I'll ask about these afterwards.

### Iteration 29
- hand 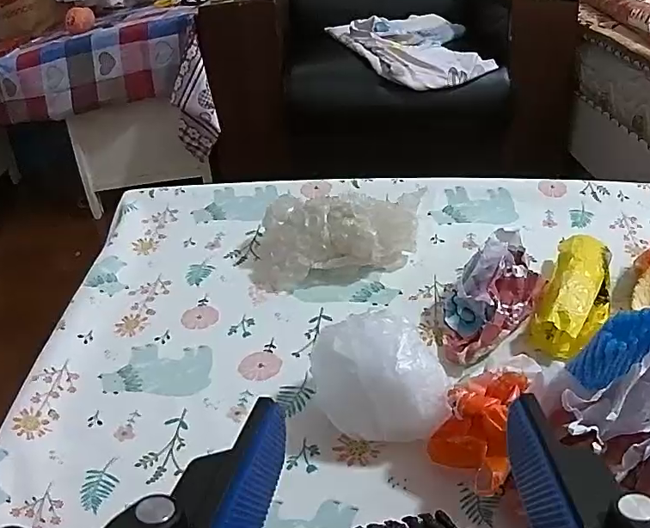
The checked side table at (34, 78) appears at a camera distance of 115 centimeters.

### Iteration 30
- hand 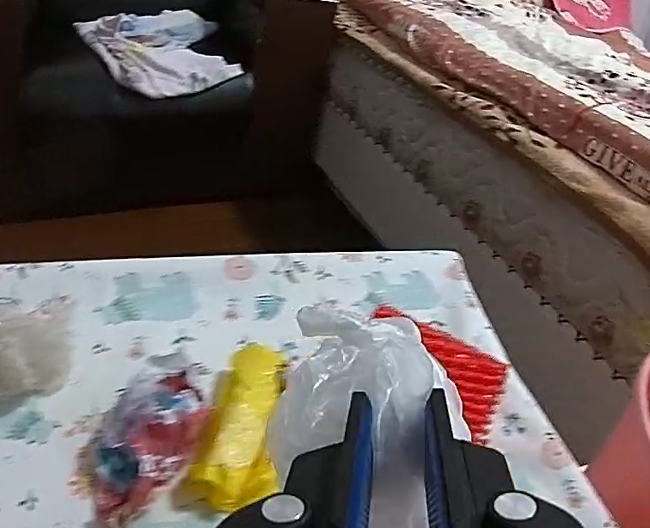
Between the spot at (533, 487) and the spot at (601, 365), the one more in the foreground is the spot at (533, 487).
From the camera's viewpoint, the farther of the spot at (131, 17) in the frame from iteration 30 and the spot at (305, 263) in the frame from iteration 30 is the spot at (131, 17) in the frame from iteration 30.

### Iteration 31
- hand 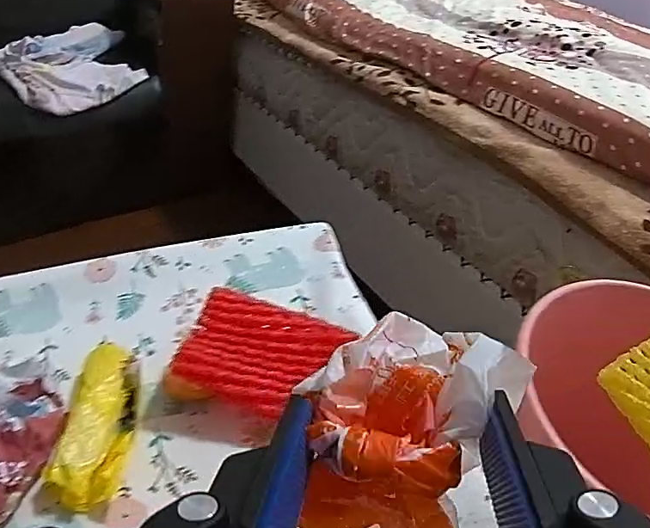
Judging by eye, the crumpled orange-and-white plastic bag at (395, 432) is 12 centimeters from the camera.

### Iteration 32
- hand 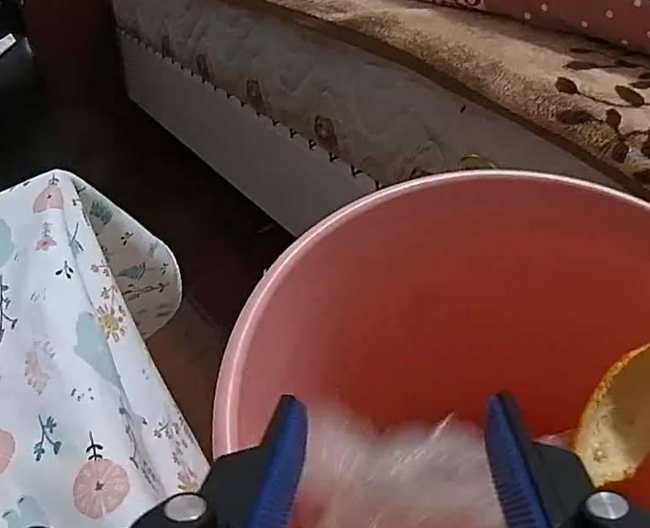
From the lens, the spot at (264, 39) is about 64 centimeters away.
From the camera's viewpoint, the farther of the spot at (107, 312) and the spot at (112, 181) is the spot at (112, 181).
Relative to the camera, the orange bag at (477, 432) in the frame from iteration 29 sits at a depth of 20 centimeters.
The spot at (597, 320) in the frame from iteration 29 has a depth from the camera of 26 centimeters.

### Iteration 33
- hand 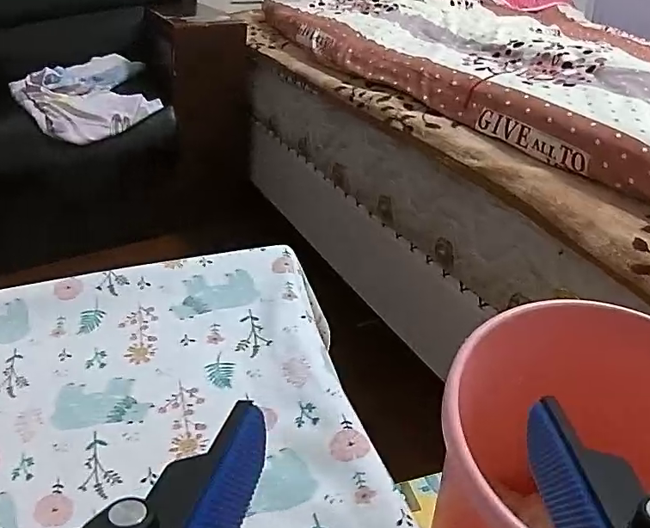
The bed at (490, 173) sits 64 centimeters from the camera.
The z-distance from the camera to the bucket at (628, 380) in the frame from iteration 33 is 34 centimeters.
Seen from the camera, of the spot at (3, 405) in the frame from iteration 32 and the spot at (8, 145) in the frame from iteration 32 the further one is the spot at (8, 145) in the frame from iteration 32.
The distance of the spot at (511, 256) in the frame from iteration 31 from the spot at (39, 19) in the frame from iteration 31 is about 138 centimeters.
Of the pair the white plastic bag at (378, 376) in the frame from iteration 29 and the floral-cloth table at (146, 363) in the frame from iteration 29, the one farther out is the floral-cloth table.
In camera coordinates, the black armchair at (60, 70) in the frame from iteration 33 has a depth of 122 centimeters.
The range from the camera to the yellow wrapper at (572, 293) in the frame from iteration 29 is 27 centimeters.
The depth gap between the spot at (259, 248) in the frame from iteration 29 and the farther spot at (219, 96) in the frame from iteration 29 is 83 centimeters.
